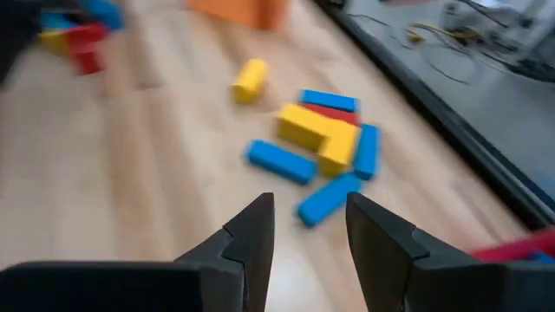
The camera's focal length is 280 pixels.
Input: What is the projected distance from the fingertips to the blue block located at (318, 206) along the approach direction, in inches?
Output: About 5.8in.
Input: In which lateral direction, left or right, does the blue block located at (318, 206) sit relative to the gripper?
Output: Right.
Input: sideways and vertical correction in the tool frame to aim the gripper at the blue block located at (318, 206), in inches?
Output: Right: 1.0in, down: 3.4in.
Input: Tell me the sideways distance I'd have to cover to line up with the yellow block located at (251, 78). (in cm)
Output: Left: 5.1cm.
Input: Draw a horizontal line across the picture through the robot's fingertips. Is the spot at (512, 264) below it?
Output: Yes.
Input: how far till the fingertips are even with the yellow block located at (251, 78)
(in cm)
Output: About 27.6cm.
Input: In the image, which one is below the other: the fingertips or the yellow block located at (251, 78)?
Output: The fingertips.
